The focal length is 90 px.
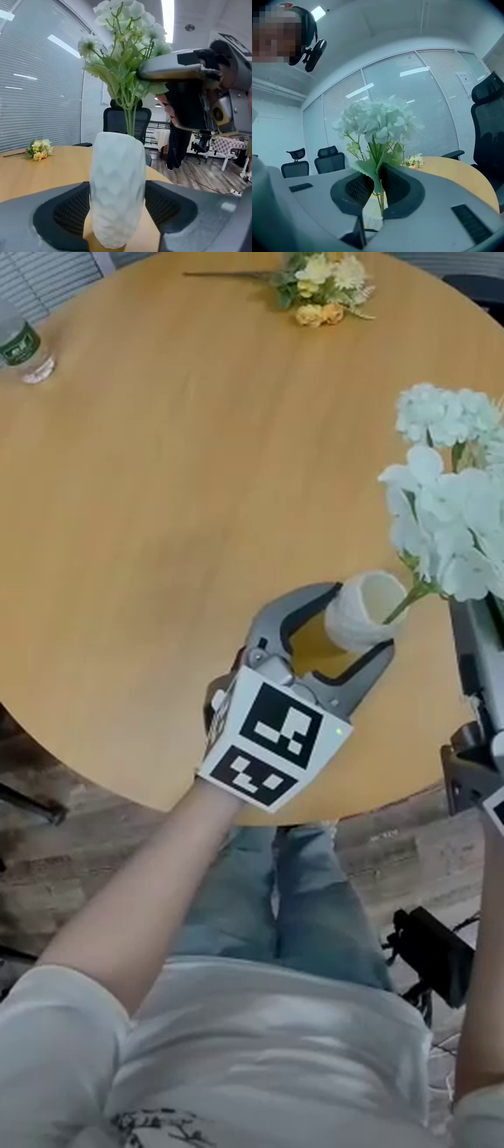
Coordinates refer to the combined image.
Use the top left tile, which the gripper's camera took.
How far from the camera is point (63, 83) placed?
902mm

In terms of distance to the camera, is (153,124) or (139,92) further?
(153,124)

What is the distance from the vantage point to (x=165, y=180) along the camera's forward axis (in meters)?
0.314

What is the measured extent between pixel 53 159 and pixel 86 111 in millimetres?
1042

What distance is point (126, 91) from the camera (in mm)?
115

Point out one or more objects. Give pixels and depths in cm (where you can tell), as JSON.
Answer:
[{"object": "small yellow bouquet", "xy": [39, 148], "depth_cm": 38.5}, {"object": "white textured vase", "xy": [118, 187], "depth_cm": 6.8}, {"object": "flowers", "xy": [121, 42]}]

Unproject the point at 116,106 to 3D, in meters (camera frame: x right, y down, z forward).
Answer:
(-0.109, -0.216, 1.036)

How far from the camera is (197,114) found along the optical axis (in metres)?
0.120

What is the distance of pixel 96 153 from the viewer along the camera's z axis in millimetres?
76

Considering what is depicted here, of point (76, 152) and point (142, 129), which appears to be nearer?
point (76, 152)

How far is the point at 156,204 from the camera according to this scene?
6.2 centimetres

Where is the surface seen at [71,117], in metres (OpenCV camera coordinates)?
(-0.680, -0.122, 1.066)

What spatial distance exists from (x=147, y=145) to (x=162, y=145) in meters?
1.161

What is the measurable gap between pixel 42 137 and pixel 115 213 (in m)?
1.024

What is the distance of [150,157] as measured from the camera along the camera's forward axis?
2.105ft

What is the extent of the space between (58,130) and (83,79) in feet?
2.590

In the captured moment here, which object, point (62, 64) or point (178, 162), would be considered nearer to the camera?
point (62, 64)

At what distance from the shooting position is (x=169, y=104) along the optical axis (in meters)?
0.133
